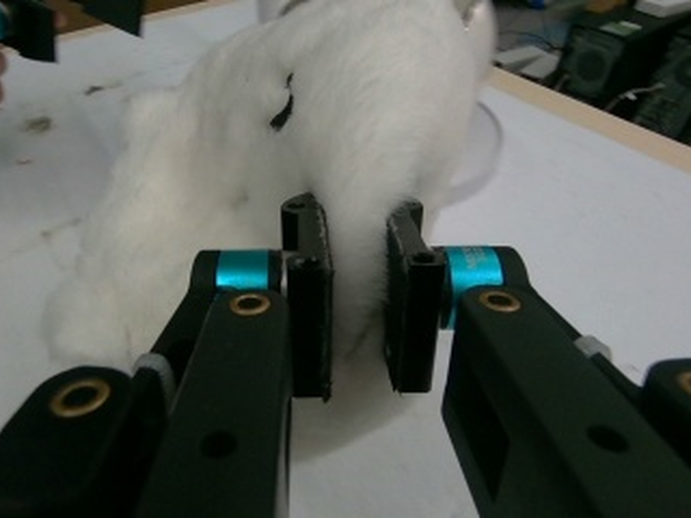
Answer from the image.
Question: I need the actual distance from the surface at (329, 225) to the surface at (238, 428), not the on-screen one. (in centimetres) A rough figure will do.
Answer: 6 centimetres.

Question: How much is the distance from the surface at (480, 117) to the surface at (689, 57), in centimetres? A rough figure will do.
Answer: 141 centimetres.

Question: Estimate the distance between the camera and the surface at (221, 367). (in centimetres) A rough figure will do.
Answer: 6 centimetres.

